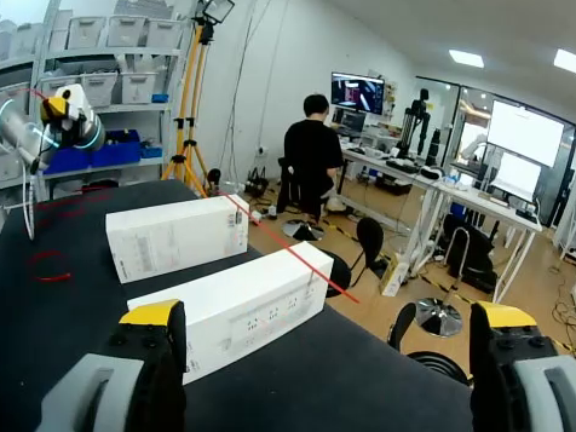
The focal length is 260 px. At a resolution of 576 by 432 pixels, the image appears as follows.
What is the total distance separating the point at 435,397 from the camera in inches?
9.66

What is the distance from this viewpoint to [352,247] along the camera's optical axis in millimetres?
2126

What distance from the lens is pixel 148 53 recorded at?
1.236 meters

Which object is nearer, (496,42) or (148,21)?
(148,21)

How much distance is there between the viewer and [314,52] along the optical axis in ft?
9.511

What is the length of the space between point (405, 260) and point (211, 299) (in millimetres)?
1483

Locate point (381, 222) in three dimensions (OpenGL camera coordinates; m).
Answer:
(0.992, -0.073, -2.588)

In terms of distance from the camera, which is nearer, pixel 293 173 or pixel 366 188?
pixel 293 173

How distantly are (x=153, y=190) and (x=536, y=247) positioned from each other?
434.2 centimetres

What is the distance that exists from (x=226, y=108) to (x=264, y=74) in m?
0.611

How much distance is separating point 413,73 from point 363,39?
228.0cm

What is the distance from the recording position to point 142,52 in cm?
125.3

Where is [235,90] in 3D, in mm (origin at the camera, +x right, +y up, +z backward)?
(-613, 1337, -2491)

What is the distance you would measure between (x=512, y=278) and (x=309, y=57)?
3307 mm

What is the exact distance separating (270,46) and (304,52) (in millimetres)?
554

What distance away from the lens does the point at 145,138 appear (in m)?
2.065

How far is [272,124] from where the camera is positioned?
302.3 cm

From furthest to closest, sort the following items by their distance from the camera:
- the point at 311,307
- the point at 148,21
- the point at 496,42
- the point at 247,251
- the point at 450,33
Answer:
1. the point at 450,33
2. the point at 496,42
3. the point at 148,21
4. the point at 247,251
5. the point at 311,307

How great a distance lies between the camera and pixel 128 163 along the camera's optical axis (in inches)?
62.82

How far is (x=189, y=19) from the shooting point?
136.9 cm

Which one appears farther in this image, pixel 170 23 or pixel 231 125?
pixel 231 125

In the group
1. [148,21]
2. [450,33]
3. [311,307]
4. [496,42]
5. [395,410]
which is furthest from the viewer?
[450,33]

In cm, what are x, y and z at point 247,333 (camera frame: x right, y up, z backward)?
(-5.5, -14.7, -29.6)
